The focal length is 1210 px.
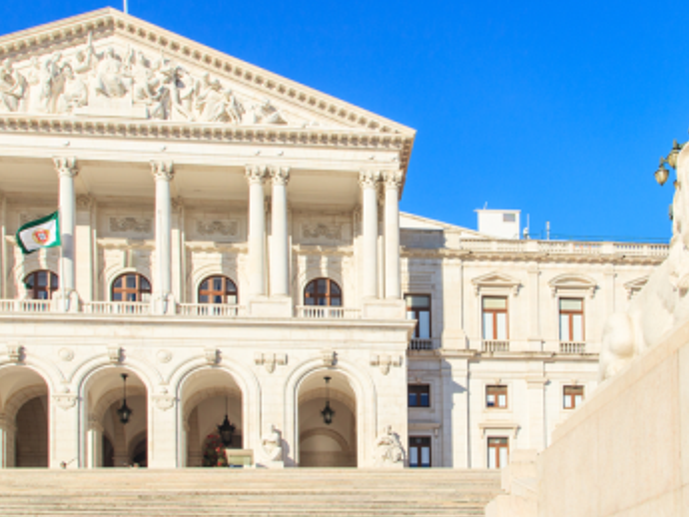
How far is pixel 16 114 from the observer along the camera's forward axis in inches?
1583

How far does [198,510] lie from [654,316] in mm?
16731

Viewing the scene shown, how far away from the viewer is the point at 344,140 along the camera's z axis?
42000 mm

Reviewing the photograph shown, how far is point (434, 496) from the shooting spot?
79.2 feet

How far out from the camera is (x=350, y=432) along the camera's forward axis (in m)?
46.1

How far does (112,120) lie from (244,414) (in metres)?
10.8

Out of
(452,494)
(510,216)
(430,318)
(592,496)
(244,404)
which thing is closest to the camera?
(592,496)

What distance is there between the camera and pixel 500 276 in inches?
1871

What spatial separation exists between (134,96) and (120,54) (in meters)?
1.76

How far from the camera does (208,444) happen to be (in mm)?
40739

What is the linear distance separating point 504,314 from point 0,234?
1919 cm

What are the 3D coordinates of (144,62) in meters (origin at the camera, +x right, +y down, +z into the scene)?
(-6.96, -6.83, 42.27)

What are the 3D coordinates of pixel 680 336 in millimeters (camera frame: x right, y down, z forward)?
(1387, 322, 4969)

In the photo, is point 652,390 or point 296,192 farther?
point 296,192

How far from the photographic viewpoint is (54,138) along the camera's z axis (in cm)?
4063

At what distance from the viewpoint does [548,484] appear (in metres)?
7.37

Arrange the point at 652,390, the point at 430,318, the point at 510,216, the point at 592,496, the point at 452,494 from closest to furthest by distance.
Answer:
the point at 652,390 → the point at 592,496 → the point at 452,494 → the point at 430,318 → the point at 510,216

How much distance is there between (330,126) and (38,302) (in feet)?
37.5

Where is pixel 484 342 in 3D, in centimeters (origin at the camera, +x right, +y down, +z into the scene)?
(541, 324, 4669)

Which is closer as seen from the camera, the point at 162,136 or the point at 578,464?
the point at 578,464

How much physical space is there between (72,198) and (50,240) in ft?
8.48

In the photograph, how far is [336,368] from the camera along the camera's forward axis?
40148 millimetres

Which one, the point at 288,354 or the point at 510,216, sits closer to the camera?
the point at 288,354
